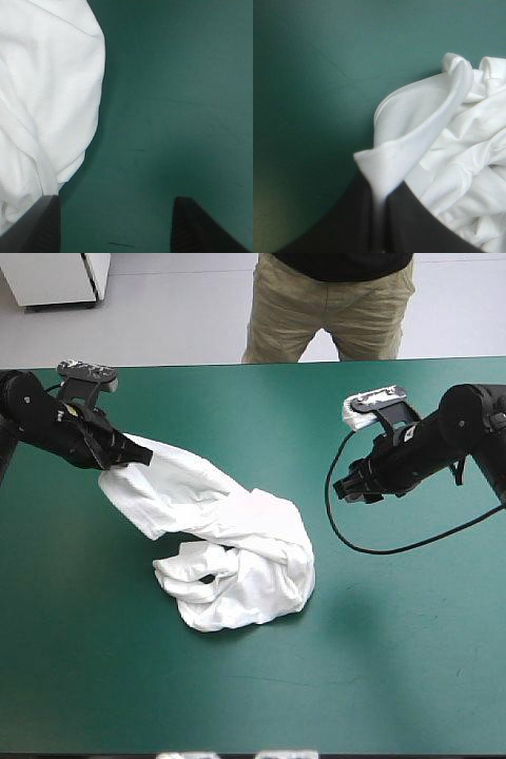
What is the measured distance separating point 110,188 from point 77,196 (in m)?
0.029

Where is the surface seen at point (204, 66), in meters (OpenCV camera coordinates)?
(0.061, -0.048, 0.288)

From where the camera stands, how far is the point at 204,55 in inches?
11.38

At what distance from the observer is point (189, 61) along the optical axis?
290 mm

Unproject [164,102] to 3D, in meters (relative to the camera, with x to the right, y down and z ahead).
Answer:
(0.030, -0.019, 0.291)

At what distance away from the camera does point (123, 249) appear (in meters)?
0.291

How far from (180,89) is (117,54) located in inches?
2.37

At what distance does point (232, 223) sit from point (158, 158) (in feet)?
0.239

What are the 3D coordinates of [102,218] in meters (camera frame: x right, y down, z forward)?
(-0.019, 0.075, 0.294)

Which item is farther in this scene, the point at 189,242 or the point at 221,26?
the point at 221,26

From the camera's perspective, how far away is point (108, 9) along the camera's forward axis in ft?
0.996

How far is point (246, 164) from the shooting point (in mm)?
278

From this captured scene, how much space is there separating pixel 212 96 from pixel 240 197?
0.261 ft

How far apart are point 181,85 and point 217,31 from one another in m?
0.050

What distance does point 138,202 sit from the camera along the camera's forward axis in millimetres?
290

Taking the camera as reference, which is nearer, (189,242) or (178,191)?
(189,242)

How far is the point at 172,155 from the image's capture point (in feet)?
0.943

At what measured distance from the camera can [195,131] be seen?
0.937 feet

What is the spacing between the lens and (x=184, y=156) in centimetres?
28.6

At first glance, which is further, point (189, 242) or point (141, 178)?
point (141, 178)
